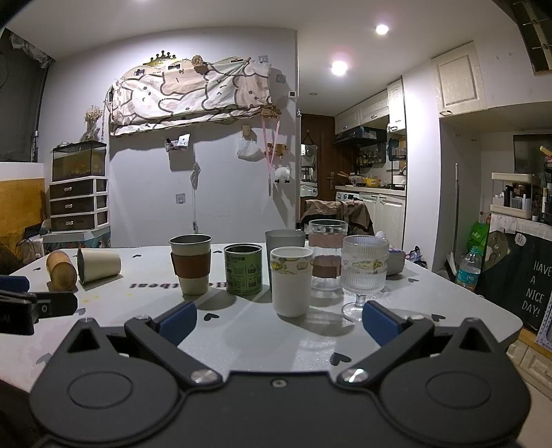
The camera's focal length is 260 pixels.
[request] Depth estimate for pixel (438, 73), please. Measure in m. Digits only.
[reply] 1.290
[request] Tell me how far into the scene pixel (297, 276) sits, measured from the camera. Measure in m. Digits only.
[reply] 0.361
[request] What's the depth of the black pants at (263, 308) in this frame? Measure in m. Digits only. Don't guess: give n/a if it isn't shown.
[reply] n/a
